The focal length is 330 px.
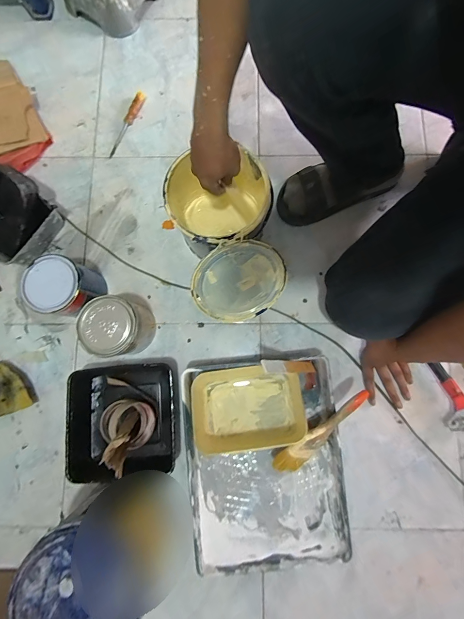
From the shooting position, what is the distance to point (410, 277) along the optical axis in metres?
0.51

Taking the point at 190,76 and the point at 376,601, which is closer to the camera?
the point at 376,601

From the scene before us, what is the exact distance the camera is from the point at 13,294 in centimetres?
75.7

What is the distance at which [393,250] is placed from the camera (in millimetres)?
534

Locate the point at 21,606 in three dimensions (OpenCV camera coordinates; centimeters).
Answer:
(-28.9, 40.4, 50.3)

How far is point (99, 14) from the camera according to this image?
78.5cm

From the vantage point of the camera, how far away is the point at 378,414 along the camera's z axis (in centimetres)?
69.8

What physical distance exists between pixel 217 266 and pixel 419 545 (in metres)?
0.67

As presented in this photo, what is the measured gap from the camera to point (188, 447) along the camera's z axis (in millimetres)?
635

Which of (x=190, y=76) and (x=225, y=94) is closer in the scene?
(x=225, y=94)

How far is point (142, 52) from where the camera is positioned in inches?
31.66

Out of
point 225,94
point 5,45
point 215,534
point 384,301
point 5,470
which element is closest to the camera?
point 225,94

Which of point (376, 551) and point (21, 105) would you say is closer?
point (376, 551)

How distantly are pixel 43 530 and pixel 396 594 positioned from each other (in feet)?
2.29

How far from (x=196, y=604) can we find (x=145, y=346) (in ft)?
1.65

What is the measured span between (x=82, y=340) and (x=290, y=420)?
0.42m

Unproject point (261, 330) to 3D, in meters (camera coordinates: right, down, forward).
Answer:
(0.065, 0.041, 0.718)

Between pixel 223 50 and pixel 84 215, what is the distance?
522mm

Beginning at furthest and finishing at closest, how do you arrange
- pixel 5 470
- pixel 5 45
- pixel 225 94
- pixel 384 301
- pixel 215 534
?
pixel 5 45, pixel 5 470, pixel 215 534, pixel 384 301, pixel 225 94

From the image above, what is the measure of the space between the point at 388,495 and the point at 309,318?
379mm

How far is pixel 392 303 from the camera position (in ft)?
1.66

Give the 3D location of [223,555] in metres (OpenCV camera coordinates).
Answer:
(-0.014, 0.443, 0.648)

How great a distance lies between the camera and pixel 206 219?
72.6 centimetres
